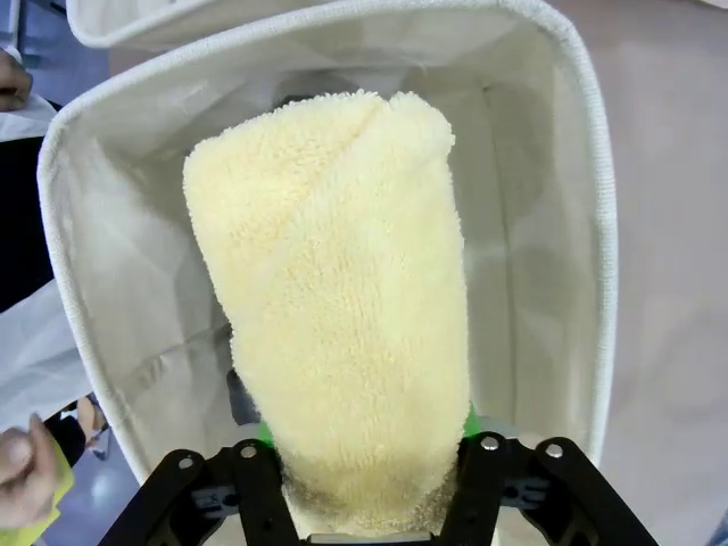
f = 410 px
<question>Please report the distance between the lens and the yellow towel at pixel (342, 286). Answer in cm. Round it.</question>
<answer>Roughly 9 centimeters.</answer>
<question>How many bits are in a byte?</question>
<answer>Eight bits.</answer>
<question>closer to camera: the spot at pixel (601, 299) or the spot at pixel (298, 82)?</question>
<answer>The spot at pixel (601, 299).</answer>
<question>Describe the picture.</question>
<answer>A black gripper holds a fluffy, pale yellow folded cloth over a cream fabric bin, with parts of people visible at the left edge.</answer>
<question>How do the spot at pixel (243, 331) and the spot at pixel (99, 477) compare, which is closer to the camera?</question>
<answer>The spot at pixel (243, 331).</answer>
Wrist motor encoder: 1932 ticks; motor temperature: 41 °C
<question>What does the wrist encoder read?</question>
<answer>The wrist motor encoder reads 1932 ticks.</answer>
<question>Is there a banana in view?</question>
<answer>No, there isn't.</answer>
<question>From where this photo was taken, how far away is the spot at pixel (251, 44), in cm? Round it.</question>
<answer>Roughly 12 centimeters.</answer>
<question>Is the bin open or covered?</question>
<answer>Open at the top.</answer>
